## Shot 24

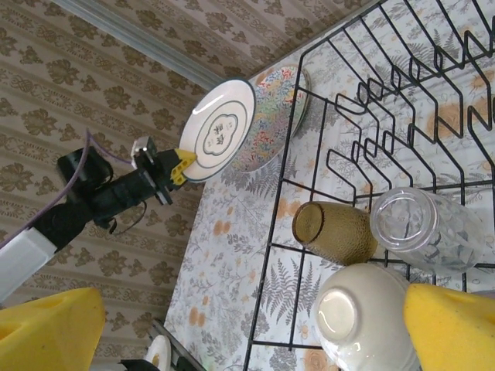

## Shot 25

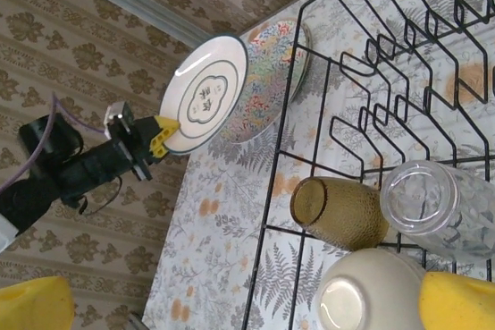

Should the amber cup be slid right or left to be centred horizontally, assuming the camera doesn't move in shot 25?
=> left
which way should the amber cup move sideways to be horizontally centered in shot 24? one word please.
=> left
